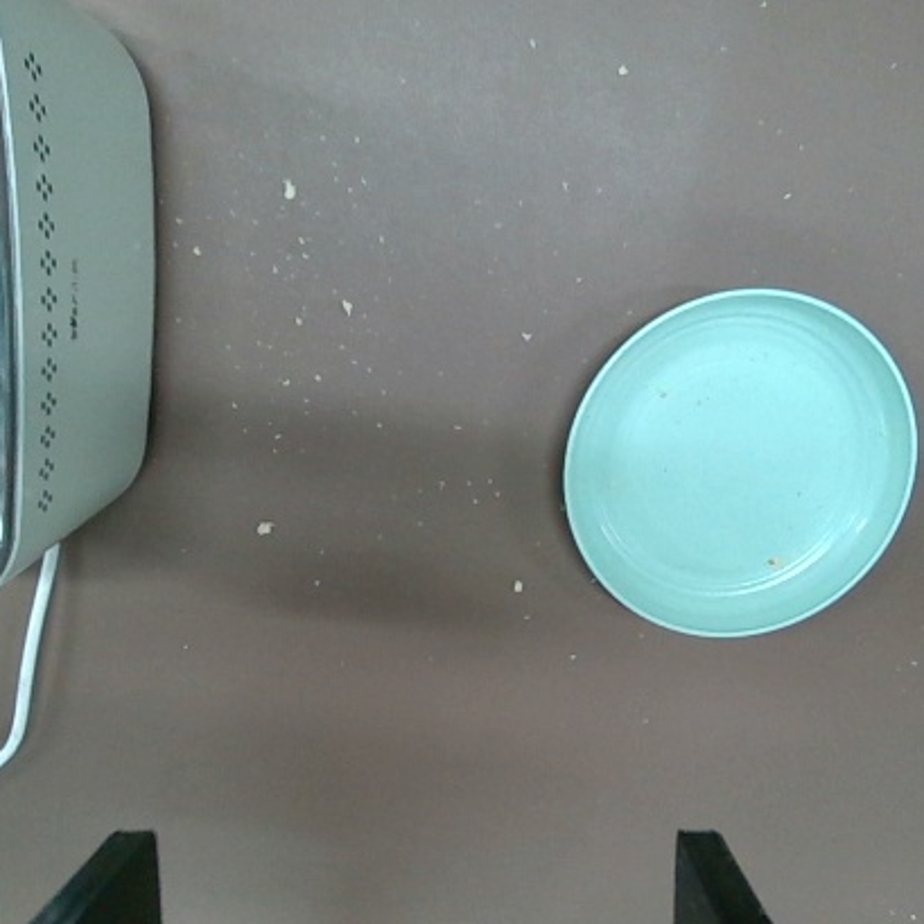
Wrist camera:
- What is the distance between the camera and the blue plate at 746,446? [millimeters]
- 498 millimeters
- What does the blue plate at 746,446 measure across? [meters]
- 0.197 meters
